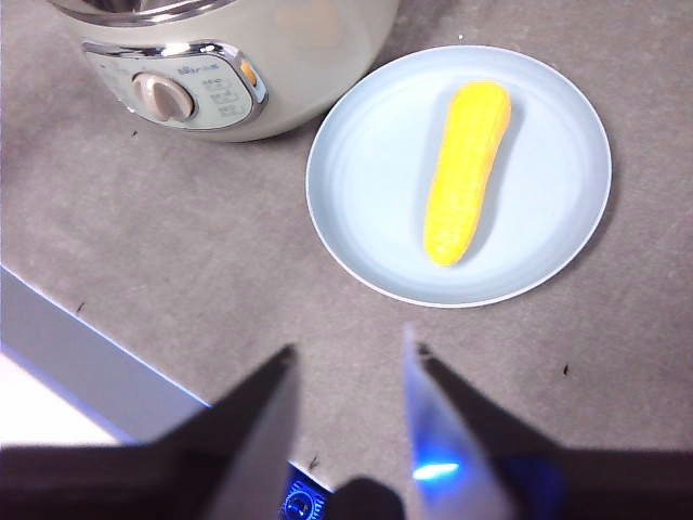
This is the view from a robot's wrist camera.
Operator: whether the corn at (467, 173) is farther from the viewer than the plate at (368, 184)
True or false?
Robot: false
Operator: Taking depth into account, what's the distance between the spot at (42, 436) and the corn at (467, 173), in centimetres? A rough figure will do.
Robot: 34cm
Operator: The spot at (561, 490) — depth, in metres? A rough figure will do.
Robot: 0.06m
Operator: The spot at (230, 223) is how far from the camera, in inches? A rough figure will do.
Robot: 15in
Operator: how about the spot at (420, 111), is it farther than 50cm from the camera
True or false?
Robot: false
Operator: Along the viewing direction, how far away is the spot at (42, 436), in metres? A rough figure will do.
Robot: 0.34m
